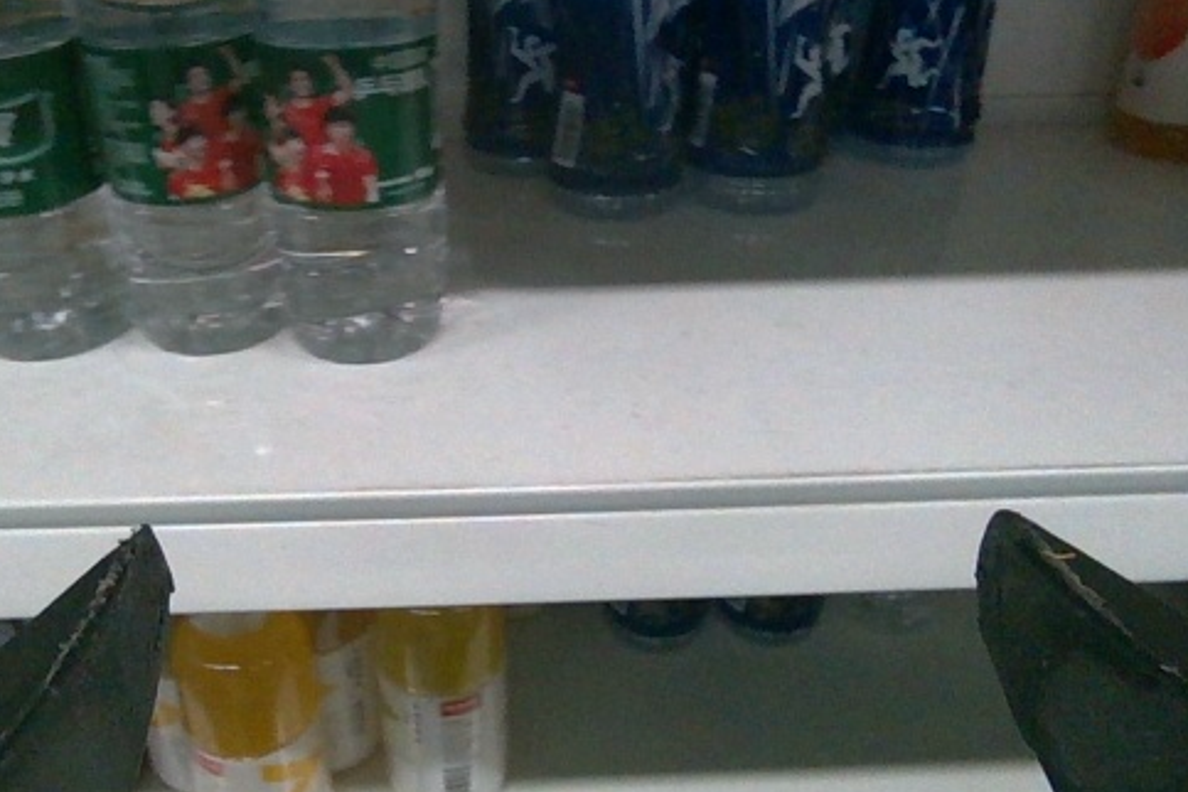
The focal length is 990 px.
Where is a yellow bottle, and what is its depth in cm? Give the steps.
Location: (244, 665)
Opposite edges: (194, 756), (320, 730)
Size in pixels = √((320 - 194)² + (756 - 730)²) = 129 px
True size ≈ 5.8 cm
Distance = focal length × true size / size in pixels = 990 × 5.8 / 129 = 44.5 cm
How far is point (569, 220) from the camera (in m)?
0.490
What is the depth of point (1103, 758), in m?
0.083
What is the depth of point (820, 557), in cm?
30.9
